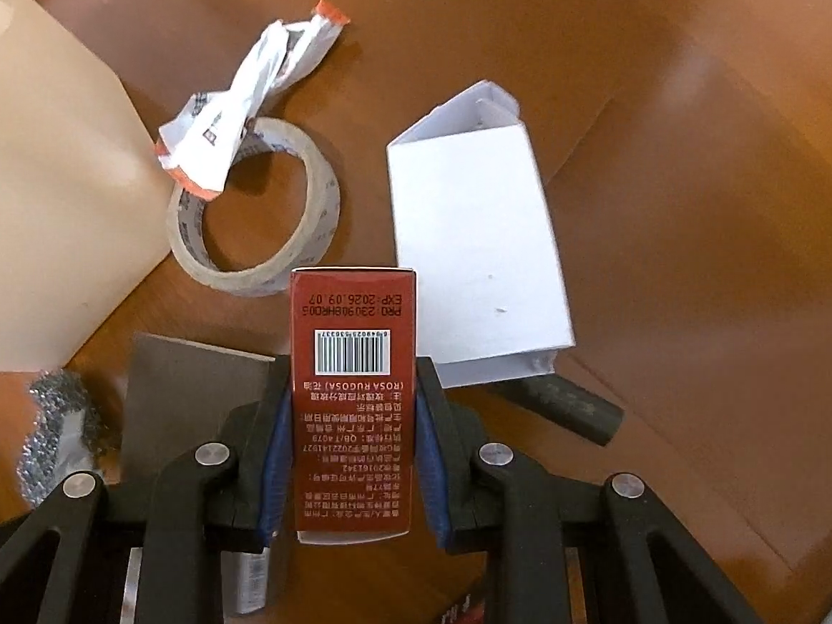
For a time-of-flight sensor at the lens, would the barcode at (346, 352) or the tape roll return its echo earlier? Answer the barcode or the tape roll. the barcode
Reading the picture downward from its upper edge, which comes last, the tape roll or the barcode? the barcode
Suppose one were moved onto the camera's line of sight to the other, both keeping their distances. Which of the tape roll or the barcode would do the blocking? the barcode
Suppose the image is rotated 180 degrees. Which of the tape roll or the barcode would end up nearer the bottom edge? the tape roll
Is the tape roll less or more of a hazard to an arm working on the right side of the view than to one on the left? less
